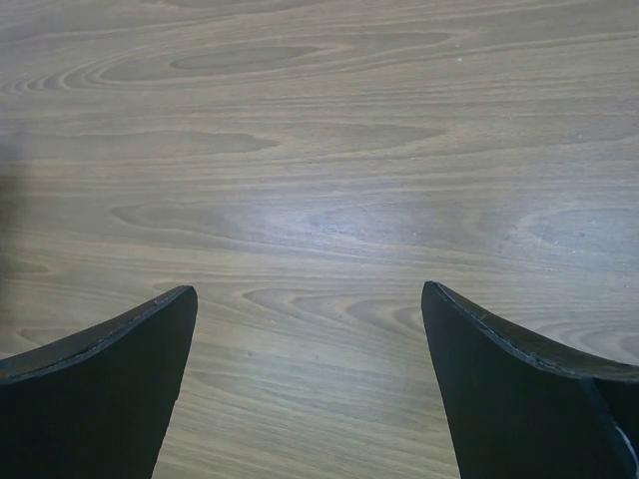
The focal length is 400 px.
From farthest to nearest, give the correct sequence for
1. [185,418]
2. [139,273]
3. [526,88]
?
[139,273], [185,418], [526,88]

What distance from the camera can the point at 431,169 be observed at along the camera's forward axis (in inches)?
11.13

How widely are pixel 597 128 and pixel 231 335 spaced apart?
30.4cm

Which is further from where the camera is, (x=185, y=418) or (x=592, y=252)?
(x=185, y=418)

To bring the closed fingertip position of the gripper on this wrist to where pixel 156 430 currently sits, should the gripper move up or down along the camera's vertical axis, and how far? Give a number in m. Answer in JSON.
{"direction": "down", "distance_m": 0.035}

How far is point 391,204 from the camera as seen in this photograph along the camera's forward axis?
0.291 m

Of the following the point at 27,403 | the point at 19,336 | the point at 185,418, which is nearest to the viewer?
the point at 27,403

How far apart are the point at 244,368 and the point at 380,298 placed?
0.129 m

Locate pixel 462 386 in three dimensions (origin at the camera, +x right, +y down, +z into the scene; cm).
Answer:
(3.9, 4.0, 10.8)

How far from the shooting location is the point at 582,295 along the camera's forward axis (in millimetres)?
243

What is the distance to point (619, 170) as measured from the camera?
24.1 centimetres

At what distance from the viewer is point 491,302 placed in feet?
0.856

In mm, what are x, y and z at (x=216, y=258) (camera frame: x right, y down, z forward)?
(-91, 14, 342)

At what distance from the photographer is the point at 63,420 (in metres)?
0.073

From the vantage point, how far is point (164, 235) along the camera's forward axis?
365 mm

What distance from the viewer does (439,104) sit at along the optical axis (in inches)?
11.21

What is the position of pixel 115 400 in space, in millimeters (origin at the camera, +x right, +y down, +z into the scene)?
(-48, 37, 91)

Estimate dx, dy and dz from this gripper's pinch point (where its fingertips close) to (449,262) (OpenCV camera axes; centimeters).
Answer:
(9.4, -0.5, 12.4)

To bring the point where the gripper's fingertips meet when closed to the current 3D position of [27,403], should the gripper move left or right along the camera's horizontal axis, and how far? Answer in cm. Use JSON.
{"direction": "left", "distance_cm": 4.4}

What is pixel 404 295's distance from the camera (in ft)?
0.924

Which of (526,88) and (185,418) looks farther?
(185,418)

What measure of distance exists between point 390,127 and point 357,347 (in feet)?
0.546

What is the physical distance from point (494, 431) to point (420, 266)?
0.196 metres

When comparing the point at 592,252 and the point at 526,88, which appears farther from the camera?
the point at 526,88

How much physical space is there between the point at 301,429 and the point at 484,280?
0.176 meters

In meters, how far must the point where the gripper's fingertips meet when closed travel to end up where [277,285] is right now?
0.173

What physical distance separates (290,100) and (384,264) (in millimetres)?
159
